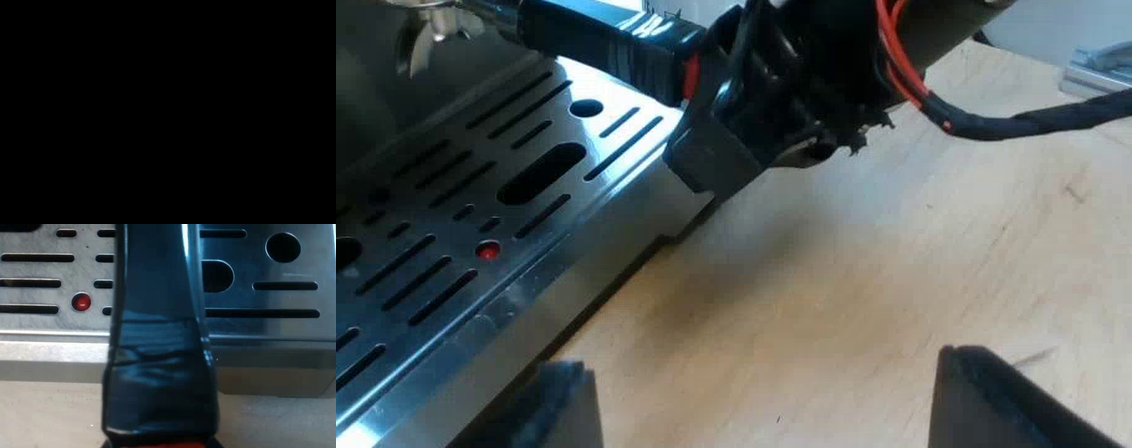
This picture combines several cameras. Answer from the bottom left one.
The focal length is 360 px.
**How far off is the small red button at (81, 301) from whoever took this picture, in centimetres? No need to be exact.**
around 21 cm

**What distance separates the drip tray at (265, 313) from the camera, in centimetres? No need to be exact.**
around 20 cm

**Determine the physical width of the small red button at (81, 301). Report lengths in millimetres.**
around 10 mm

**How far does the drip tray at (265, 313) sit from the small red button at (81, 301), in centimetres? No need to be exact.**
around 10 cm

